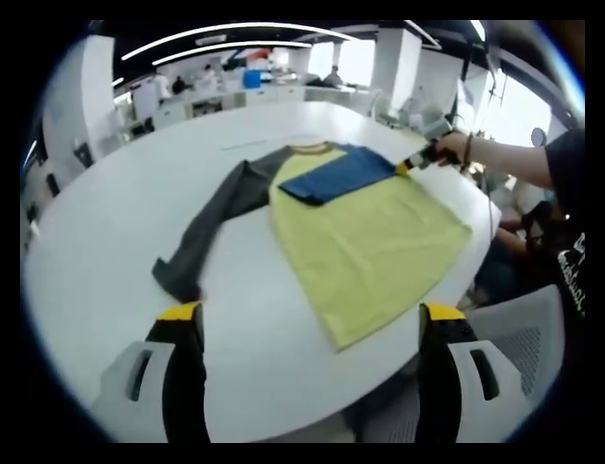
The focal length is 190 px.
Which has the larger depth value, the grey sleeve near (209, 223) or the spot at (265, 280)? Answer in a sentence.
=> Of the grey sleeve near (209, 223) and the spot at (265, 280), the one sitting further away is the grey sleeve near (209, 223).
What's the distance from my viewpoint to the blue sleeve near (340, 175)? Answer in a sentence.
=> The depth of the blue sleeve near (340, 175) is 36.8 cm.
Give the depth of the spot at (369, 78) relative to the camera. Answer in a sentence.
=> In camera coordinates, the spot at (369, 78) has a depth of 361.5 cm.
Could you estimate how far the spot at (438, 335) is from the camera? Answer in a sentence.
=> Measured from the camera, the spot at (438, 335) is 6.2 cm away.
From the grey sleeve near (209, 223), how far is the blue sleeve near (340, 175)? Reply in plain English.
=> Straight-line distance, the grey sleeve near (209, 223) to the blue sleeve near (340, 175): 26.0 cm.
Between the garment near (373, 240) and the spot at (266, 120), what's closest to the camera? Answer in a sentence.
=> The nearer to the camera, of the garment near (373, 240) and the spot at (266, 120), is the garment near (373, 240).
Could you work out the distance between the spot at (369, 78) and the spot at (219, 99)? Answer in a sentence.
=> The segment joining the spot at (369, 78) and the spot at (219, 99) has a length of 380.6 cm.
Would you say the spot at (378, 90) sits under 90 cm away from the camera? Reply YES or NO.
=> NO
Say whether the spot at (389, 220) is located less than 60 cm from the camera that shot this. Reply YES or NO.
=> YES
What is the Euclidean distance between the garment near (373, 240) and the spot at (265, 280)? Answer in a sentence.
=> The distance separating the garment near (373, 240) and the spot at (265, 280) is roughly 15.8 cm.
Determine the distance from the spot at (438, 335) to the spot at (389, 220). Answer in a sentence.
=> The distance from the spot at (438, 335) to the spot at (389, 220) is 25.1 cm.
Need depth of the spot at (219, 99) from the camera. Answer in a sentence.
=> The camera's distance to the spot at (219, 99) comes out to 327.3 cm.
